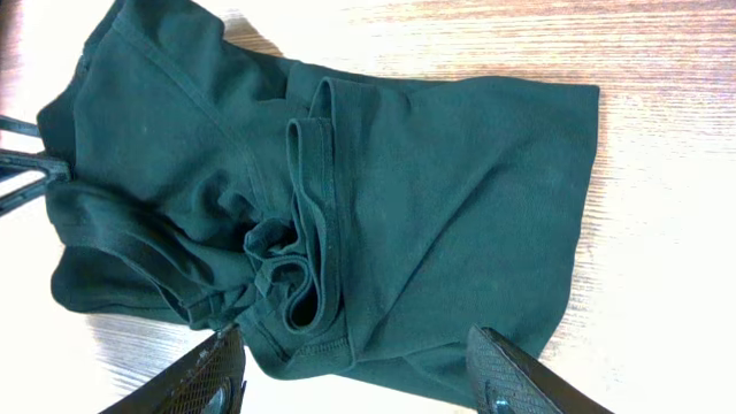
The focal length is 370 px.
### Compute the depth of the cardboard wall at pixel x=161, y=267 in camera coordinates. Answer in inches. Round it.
Not in frame

